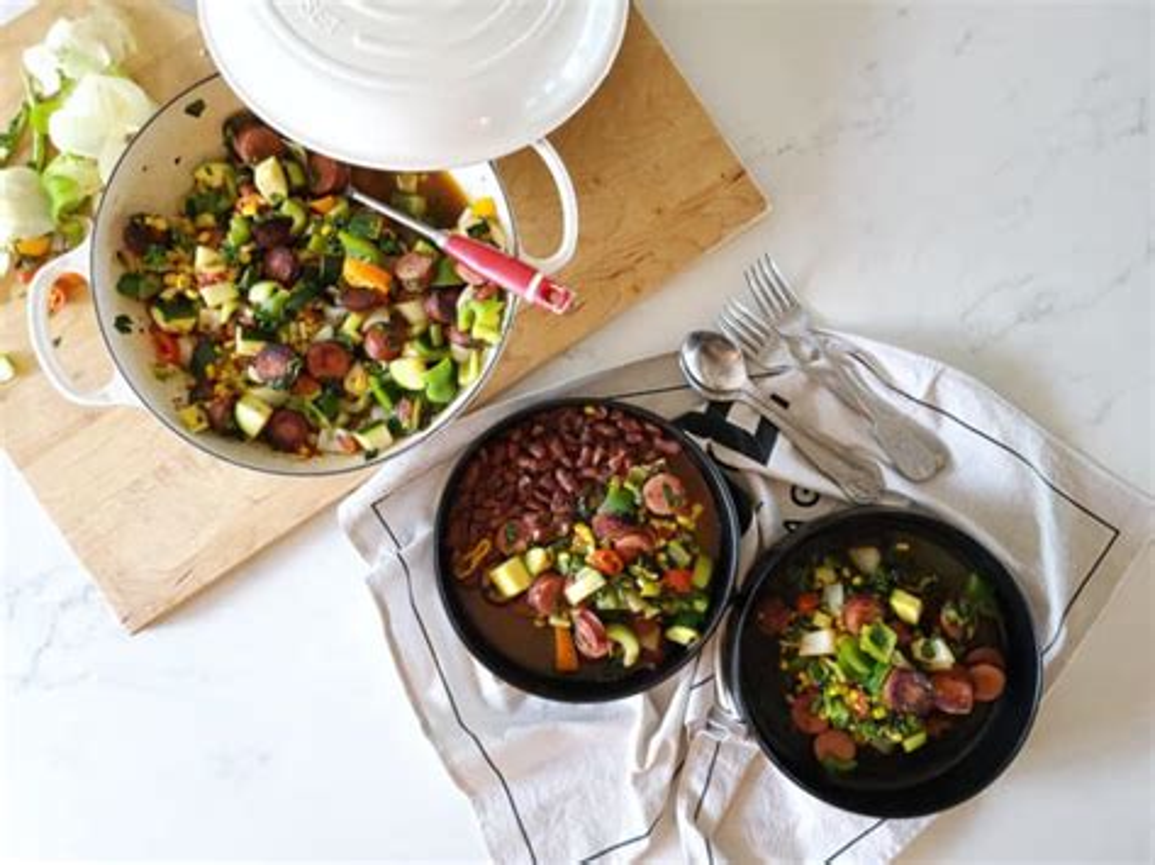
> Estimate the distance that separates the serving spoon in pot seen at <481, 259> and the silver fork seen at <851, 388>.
approximately 27.5 centimeters
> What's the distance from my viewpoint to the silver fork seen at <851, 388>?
approximately 126.0 centimeters
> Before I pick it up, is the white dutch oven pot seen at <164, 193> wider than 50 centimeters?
no
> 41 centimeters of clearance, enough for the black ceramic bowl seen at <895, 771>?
yes
